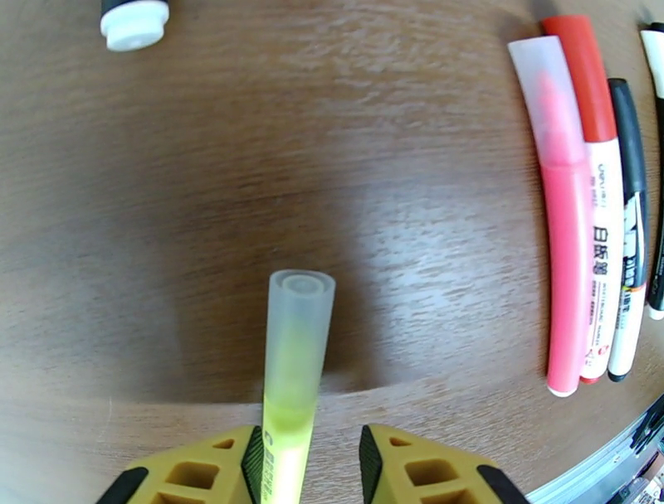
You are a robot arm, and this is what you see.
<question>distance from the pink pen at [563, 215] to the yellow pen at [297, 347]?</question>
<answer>around 81 millimeters</answer>
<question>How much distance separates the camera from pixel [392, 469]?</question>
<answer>around 66 millimeters</answer>
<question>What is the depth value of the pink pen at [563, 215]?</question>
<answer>around 78 millimeters</answer>
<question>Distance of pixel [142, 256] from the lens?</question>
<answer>around 80 millimeters</answer>
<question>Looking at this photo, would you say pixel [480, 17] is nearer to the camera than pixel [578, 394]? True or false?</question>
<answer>true</answer>
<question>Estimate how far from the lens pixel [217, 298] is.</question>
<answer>around 86 millimeters</answer>
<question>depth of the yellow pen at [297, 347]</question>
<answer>around 82 millimeters</answer>
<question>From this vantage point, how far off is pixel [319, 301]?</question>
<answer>around 78 millimeters</answer>
